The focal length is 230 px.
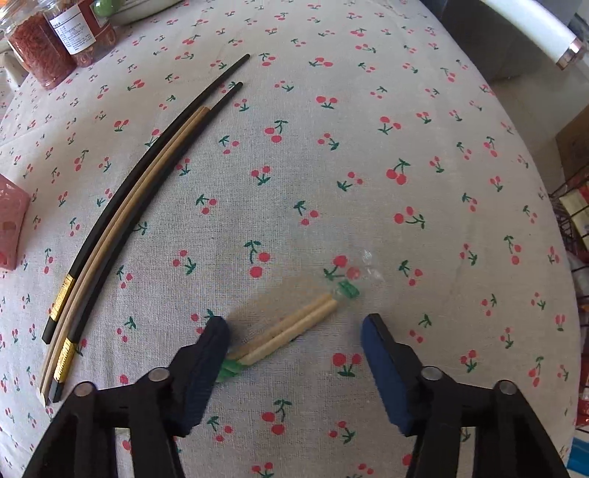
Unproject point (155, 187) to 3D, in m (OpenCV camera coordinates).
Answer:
(-0.082, -0.035, 0.142)

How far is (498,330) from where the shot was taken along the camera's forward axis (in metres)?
0.12

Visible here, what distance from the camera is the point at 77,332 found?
4.52 inches

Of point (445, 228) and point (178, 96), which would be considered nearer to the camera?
point (445, 228)

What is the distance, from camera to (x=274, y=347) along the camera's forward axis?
0.390 feet

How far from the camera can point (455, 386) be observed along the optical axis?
0.07m

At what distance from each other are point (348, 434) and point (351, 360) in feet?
0.13

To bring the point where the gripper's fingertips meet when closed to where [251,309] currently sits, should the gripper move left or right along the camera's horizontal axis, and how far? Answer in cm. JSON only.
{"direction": "left", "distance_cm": 2.2}

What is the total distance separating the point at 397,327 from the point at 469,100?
18.8cm

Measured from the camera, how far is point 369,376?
114 mm

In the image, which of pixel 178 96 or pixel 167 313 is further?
pixel 178 96

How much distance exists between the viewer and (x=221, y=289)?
0.415 feet

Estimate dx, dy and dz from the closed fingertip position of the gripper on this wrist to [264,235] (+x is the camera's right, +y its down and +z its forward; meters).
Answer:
(-0.017, -0.042, 0.005)

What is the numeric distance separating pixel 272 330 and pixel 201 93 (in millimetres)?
159

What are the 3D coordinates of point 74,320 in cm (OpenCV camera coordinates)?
(-13.1, 4.3, 11.7)

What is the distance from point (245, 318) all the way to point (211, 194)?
0.07m

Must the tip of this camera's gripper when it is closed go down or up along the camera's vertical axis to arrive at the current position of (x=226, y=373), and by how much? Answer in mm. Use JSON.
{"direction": "down", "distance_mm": 23}

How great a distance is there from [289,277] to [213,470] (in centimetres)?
11.1

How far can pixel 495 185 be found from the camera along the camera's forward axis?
0.14 metres

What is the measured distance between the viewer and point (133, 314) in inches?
4.82

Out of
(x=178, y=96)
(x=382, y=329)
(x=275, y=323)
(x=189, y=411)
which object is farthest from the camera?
(x=178, y=96)

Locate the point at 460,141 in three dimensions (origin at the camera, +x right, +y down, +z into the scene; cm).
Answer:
(11.2, -7.3, 15.1)

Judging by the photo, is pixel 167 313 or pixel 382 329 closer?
pixel 382 329

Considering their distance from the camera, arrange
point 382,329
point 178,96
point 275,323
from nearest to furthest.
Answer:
point 382,329 < point 275,323 < point 178,96

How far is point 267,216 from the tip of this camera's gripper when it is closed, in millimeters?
55

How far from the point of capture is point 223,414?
10.9 centimetres
